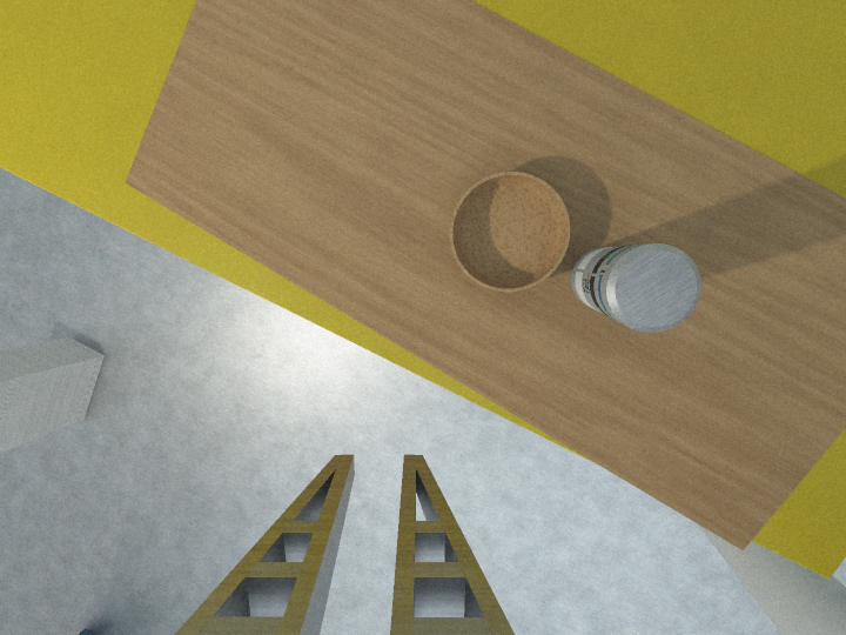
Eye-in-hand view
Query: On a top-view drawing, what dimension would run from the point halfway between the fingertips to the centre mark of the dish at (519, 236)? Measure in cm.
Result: 8 centimetres
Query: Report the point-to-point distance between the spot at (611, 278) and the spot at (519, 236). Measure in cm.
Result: 14 centimetres
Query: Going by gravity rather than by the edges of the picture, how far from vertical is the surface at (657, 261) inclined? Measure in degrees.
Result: 90 deg
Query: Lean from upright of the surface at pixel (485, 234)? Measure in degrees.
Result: 90 deg
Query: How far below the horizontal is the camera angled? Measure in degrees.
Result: 78 deg
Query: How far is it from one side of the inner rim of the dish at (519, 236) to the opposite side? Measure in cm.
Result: 9 centimetres
